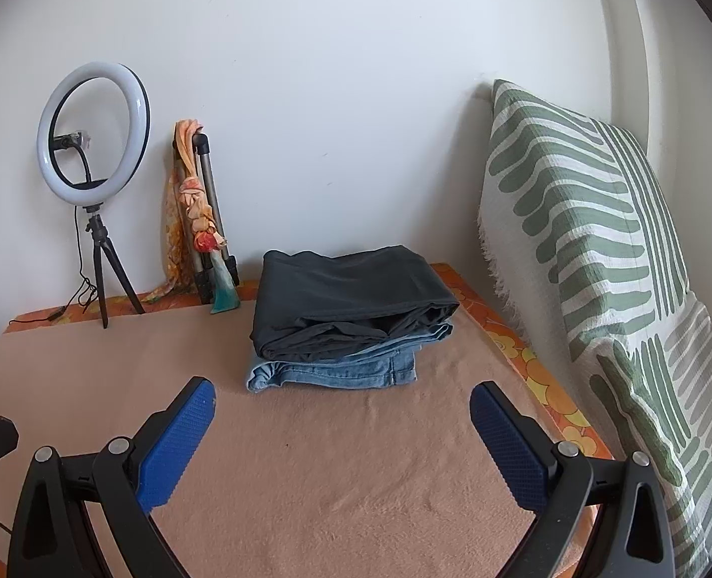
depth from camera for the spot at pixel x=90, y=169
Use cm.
39.8
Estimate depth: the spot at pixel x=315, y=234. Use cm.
59.1
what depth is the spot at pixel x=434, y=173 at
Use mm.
580
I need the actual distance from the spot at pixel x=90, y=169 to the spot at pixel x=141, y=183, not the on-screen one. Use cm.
12.8
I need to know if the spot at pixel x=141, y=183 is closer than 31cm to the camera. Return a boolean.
False
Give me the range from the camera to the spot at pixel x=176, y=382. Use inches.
13.9
